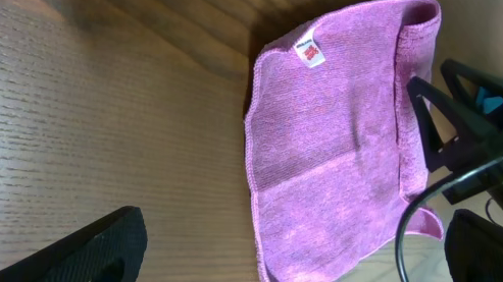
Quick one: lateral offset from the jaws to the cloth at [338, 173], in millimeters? Right: 44 millimeters
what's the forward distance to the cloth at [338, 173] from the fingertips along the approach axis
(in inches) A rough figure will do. Roughly 7 inches
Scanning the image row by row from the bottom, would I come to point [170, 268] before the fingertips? Yes
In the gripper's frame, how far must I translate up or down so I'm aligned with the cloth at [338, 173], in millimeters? Down: 125 millimeters
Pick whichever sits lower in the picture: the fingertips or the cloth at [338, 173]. The fingertips
